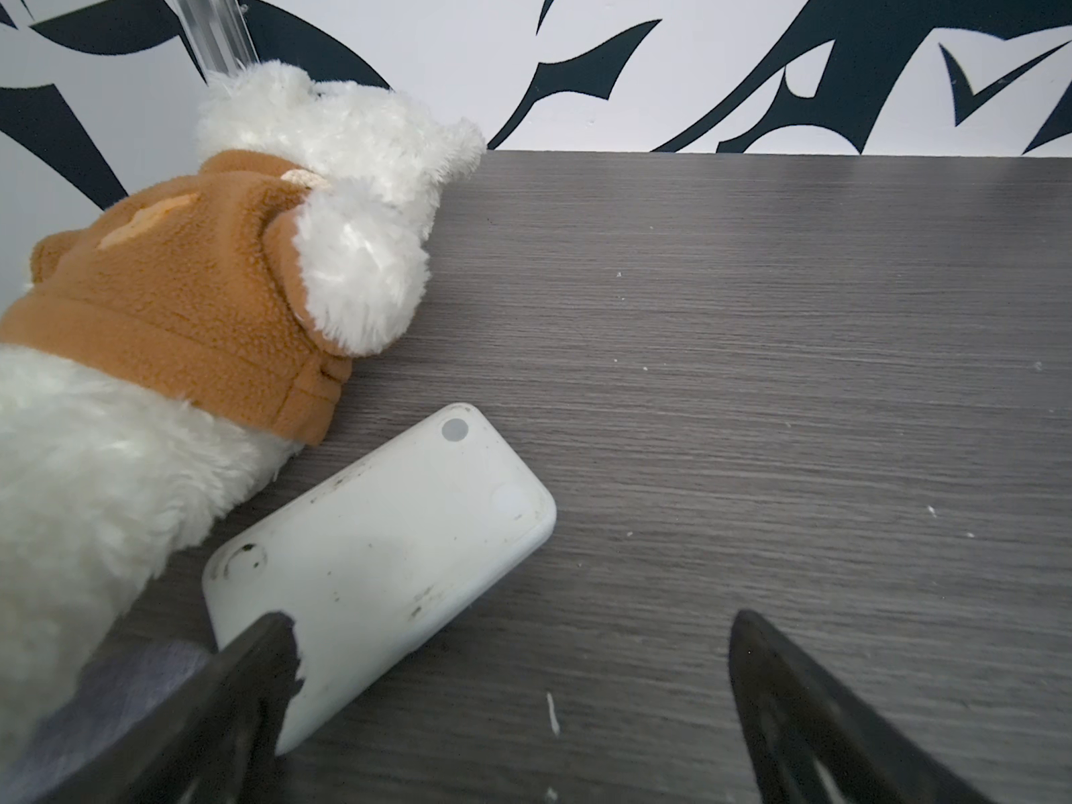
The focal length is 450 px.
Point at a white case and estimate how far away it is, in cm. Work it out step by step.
Position in the image: (378, 554)
Endpoints: (308, 492), (427, 639)
Apparent size = √((427 − 308)² + (639 − 492)²) = 189 px
Physical size ≈ 6.3 cm
Distance from the camera = focal length × physical size ÷ apparent size = 450 × 6.3 ÷ 189 = 15.0 cm
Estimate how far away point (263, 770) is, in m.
0.087
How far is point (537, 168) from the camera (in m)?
0.386
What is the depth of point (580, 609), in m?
0.157
